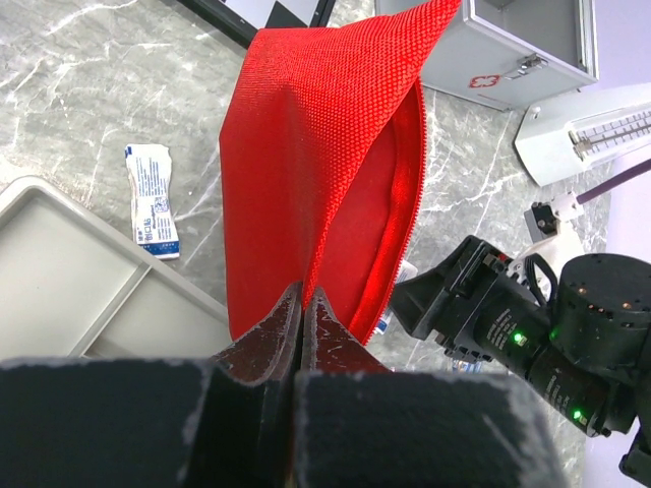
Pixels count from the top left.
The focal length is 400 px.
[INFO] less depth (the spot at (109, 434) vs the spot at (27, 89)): spot at (109, 434)
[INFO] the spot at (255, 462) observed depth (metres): 0.057
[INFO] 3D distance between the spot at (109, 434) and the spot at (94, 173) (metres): 0.290
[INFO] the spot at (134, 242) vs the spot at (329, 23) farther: spot at (329, 23)
